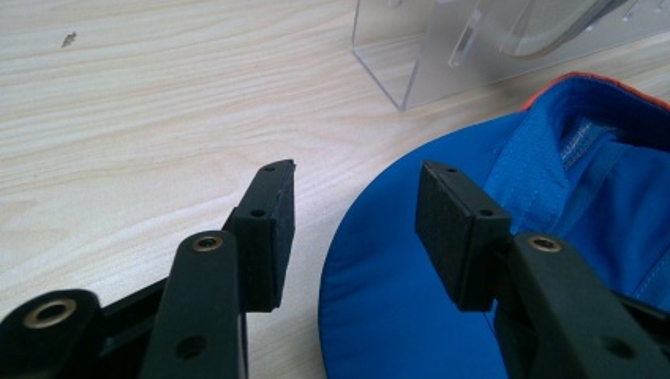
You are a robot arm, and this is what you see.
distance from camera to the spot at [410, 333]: 116 mm.
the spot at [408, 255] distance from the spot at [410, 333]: 27 mm.
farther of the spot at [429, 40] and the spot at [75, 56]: The spot at [75, 56].
